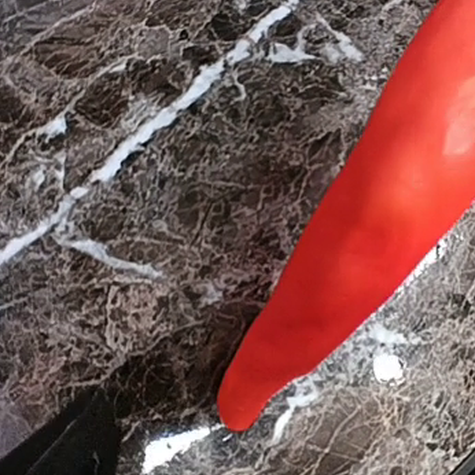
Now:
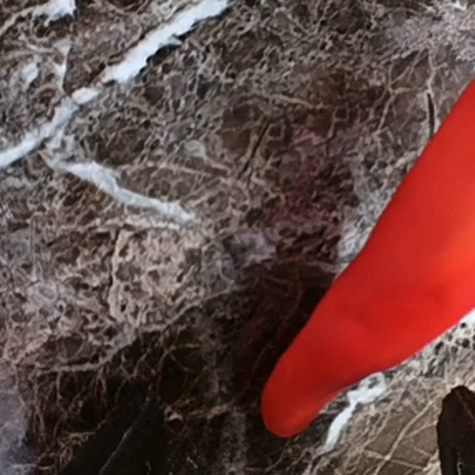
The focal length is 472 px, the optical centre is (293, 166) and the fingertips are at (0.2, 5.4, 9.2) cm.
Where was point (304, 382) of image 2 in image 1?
[241, 387]
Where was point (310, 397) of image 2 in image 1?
[248, 399]
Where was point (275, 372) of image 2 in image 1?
[223, 382]
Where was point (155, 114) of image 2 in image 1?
[130, 203]
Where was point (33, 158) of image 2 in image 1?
[47, 239]
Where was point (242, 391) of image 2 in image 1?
[204, 397]
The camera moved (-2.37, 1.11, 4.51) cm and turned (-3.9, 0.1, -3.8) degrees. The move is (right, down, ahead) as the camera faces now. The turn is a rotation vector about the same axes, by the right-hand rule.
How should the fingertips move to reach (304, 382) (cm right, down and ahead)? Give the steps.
Same point in image 1: (241, 387)
Lens distortion: too large to triangulate
Depth: about 9.9 cm
Right of the camera: about 0.2 cm
Down from the camera: about 4.9 cm
From the fingertips = (right, down, depth) - fingertips = (0.2, 4.9, 9.9) - (0.2, 5.4, 9.2) = (0.0, -0.5, 0.7) cm
Is that point where the fingertips would close? maybe
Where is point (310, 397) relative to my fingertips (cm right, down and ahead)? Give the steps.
Same point in image 1: (248, 399)
Lens distortion: too large to triangulate
Depth: about 10.0 cm
Right of the camera: about 0.4 cm
Down from the camera: about 5.3 cm
From the fingertips = (right, down, depth) - fingertips = (0.4, 5.3, 10.0) - (0.2, 5.4, 9.2) = (0.2, -0.1, 0.8) cm
Is that point where the fingertips would close? maybe
